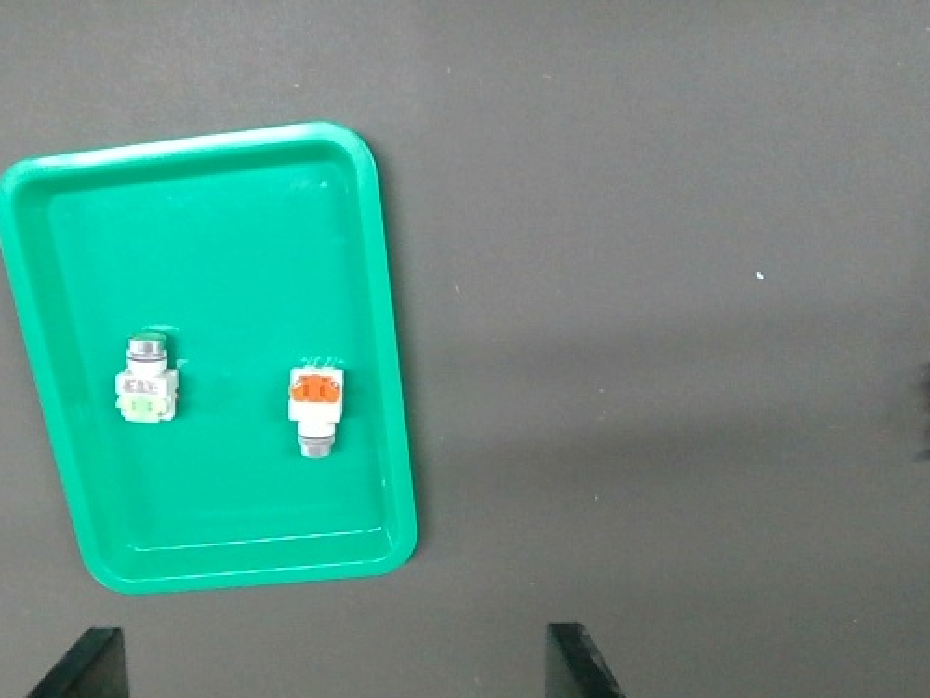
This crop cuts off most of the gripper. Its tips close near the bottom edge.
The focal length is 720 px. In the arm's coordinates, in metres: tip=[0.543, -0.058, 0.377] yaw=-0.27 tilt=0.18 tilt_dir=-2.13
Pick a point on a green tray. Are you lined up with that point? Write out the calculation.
Green tray: at (237, 242)
Where the gripper would land: (396, 357)
Gap right in the image ≈ -0.114 m
Gap up in the image ≈ 0.082 m
Image right, in the arm's axes = (cos(yaw), sin(yaw)) = (cos(-0.27), sin(-0.27)) = (0.964, -0.267)
Image up, in the arm's axes = (-sin(yaw), cos(yaw)) = (0.267, 0.964)
Move = gap right * image right + gap up * image up = -0.114 * (0.964, -0.267) + 0.082 * (0.267, 0.964) = (-0.088, 0.109) m
New position = tip + move = (0.543, -0.058) + (-0.088, 0.109) = (0.455, 0.051) m
Length of the move = sqrt((-0.088)^2 + 0.109^2) = 0.140 m
Lined up (within 0.02 m)? 0.140 >= 0.02, so no
